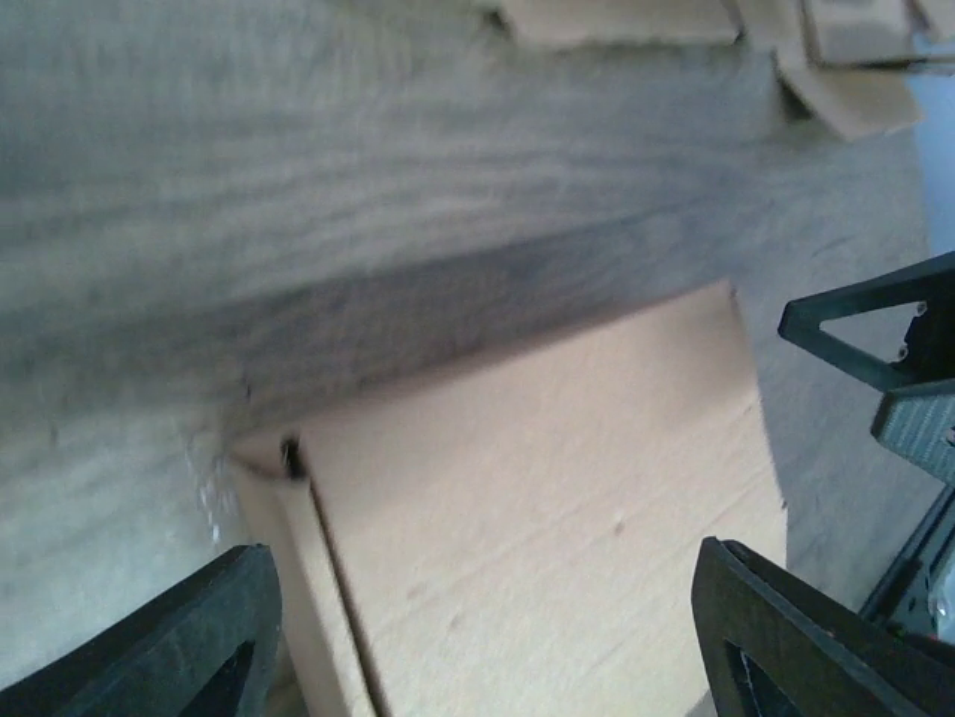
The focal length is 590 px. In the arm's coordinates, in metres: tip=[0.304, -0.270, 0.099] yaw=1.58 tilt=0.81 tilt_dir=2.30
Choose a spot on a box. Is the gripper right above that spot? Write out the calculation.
Box: at (485, 526)
Spot straight below the gripper: (376, 535)
Gap right in the image ~ 0.029 m
Gap up in the image ~ -0.001 m
Image right, in the arm's axes = (cos(yaw), sin(yaw)) = (cos(1.58), sin(1.58)) = (-0.009, 1.000)
Image up, in the arm's axes = (-sin(yaw), cos(yaw)) = (-1.000, -0.009)
Move = gap right * image right + gap up * image up = 0.029 * (-0.009, 1.000) + (-0.001) * (-1.000, -0.009) = (0.001, 0.029) m
New position = tip + move = (0.304, -0.270) + (0.001, 0.029) = (0.305, -0.241) m
Distance to move = sqrt(0.001**2 + 0.029**2) = 0.029 m
Lined up (within 0.02 m)? 0.029 >= 0.02, so no
